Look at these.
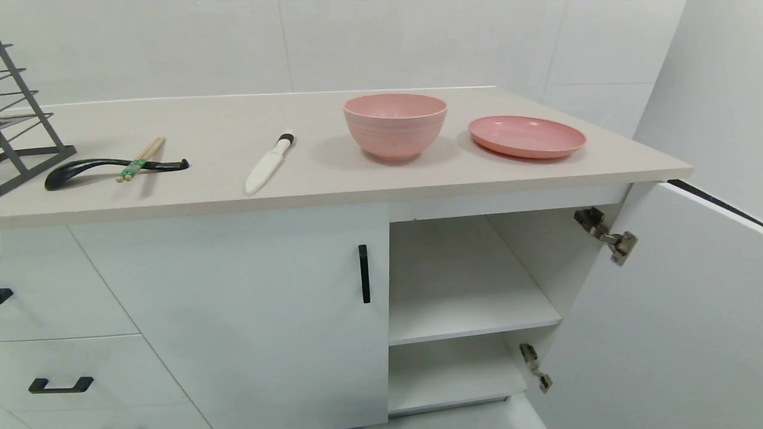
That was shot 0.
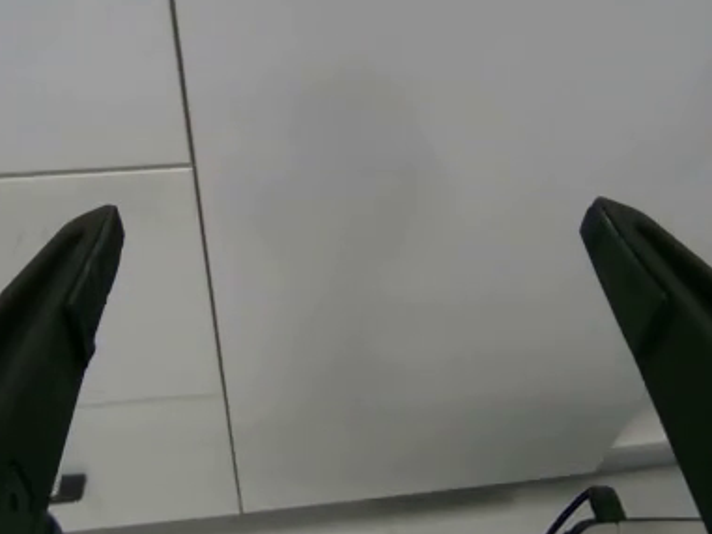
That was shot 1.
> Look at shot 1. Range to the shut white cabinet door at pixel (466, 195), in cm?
39.5
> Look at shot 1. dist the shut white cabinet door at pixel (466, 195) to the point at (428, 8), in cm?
12.5
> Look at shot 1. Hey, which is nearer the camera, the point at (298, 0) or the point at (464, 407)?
point at (298, 0)
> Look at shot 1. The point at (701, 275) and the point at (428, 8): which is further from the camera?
point at (428, 8)
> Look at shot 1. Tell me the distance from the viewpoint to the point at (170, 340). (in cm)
43.4
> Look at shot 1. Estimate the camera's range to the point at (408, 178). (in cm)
37.8
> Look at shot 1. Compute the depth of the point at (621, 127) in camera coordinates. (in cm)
38.3
